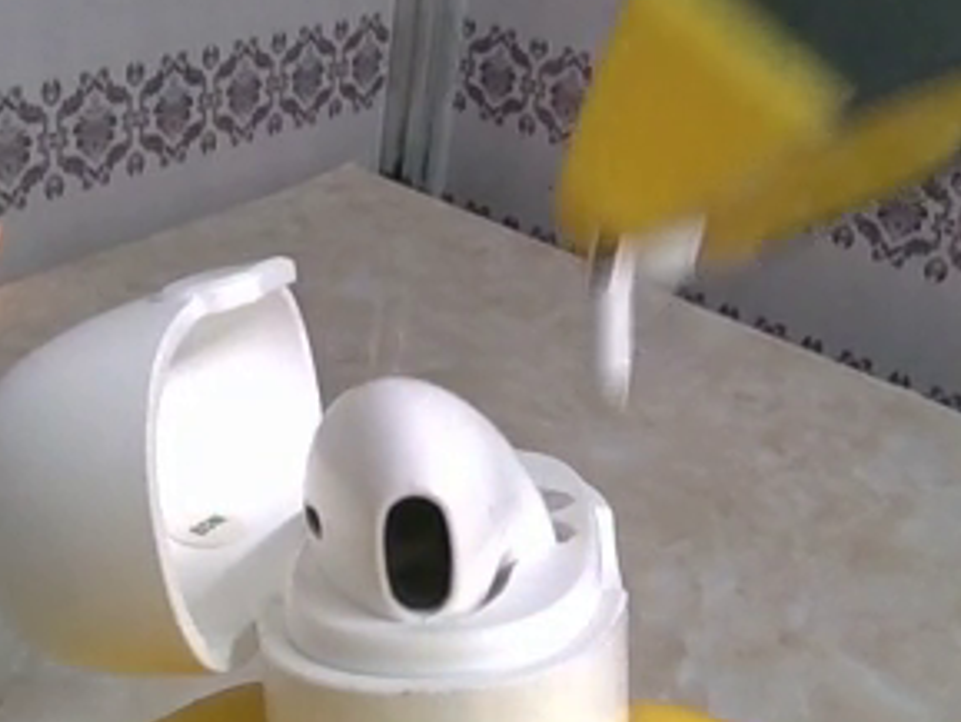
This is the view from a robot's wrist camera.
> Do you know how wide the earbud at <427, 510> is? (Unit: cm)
1.4 centimetres
